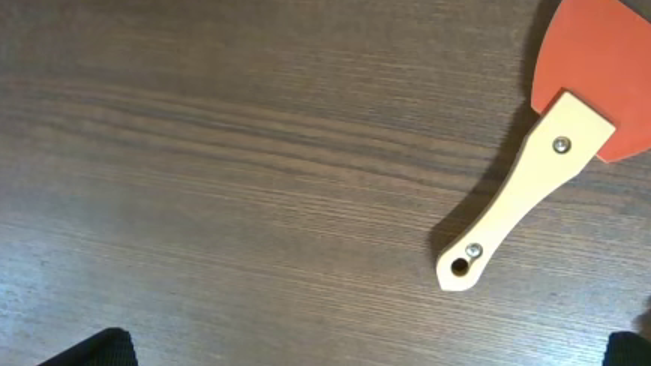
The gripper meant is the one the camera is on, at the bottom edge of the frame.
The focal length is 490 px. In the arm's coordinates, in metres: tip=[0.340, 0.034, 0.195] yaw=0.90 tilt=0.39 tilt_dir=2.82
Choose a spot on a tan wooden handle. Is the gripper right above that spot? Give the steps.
Tan wooden handle: at (570, 132)
Where the gripper would land: (412, 210)
Offset right in the image ≈ 0.086 m
Offset up in the image ≈ 0.048 m
Image right, in the arm's axes = (cos(yaw), sin(yaw)) = (cos(0.90), sin(0.90)) = (0.622, 0.783)
Image up, in the arm's axes = (-sin(yaw), cos(yaw)) = (-0.783, 0.622)
Move = offset right × image right + offset up × image up = 0.086 × (0.622, 0.783) + 0.048 × (-0.783, 0.622) = (0.016, 0.097) m
Target = tip + move = (0.340, 0.034) + (0.016, 0.097) = (0.356, 0.131) m
Length of the move = √(0.016² + 0.097²) = 0.098 m
Lined up (within 0.02 m)? 0.098 ≥ 0.02, so no
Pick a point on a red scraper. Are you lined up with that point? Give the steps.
Red scraper: at (624, 87)
Where the gripper would land: (412, 210)
Offset right in the image ≈ 0.114 m
Offset up in the image ≈ 0.072 m
Image right, in the arm's axes = (cos(yaw), sin(yaw)) = (cos(0.90), sin(0.90)) = (0.622, 0.783)
Image up, in the arm's axes = (-sin(yaw), cos(yaw)) = (-0.783, 0.622)
Move = offset right × image right + offset up × image up = 0.114 × (0.622, 0.783) + 0.072 × (-0.783, 0.622) = (0.015, 0.134) m
Target = tip + move = (0.340, 0.034) + (0.015, 0.134) = (0.355, 0.168) m
Length of the move = √(0.015² + 0.134²) = 0.135 m
Lined up (within 0.02 m)? 0.135 ≥ 0.02, so no
